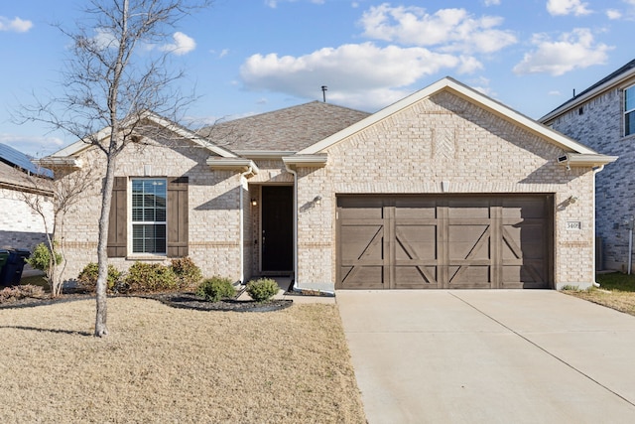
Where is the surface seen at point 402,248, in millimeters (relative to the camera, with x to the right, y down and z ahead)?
(2109, 912, 11477)

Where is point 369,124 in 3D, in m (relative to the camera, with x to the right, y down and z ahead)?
(1.26, -2.12, 11.20)

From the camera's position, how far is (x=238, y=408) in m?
4.29

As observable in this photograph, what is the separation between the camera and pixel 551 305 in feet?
31.5

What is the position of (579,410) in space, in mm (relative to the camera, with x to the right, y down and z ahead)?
(2560, 1936, 4504)

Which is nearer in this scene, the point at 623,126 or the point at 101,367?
the point at 101,367

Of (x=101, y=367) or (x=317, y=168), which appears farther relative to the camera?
(x=317, y=168)

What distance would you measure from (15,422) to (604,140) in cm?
1659

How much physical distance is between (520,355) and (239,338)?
389cm

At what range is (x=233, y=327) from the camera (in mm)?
7324

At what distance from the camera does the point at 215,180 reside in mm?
11445

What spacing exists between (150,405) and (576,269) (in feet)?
34.7

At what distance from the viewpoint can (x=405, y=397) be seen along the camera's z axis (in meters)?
4.82

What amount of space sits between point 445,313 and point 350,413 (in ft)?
16.5

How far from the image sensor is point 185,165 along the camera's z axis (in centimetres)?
1145

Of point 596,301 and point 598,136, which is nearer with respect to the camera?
point 596,301

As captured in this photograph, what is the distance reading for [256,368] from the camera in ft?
17.6

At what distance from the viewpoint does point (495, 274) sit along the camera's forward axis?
37.8 feet

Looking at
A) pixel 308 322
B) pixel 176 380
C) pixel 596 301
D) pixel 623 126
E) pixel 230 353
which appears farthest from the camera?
pixel 623 126

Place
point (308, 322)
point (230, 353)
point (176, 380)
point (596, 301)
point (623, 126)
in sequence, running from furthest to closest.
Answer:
1. point (623, 126)
2. point (596, 301)
3. point (308, 322)
4. point (230, 353)
5. point (176, 380)

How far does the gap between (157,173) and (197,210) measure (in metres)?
1.36

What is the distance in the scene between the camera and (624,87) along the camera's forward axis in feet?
45.3

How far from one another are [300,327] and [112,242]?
620 cm
